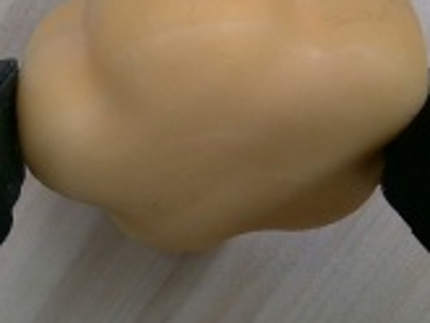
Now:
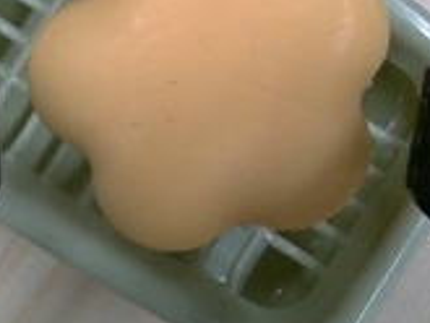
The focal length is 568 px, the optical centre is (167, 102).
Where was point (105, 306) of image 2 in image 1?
out of view
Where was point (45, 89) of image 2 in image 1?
moved
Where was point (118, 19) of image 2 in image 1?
moved
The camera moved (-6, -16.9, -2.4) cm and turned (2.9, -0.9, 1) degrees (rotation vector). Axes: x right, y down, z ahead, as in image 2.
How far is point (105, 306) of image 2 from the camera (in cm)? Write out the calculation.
Match in image 1: out of view, so can't triangulate
Estimated depth ≈ 15.0 cm
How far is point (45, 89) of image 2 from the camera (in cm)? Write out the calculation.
Match in image 1: it moved, so can't triangulate
Estimated depth ≈ 8.3 cm
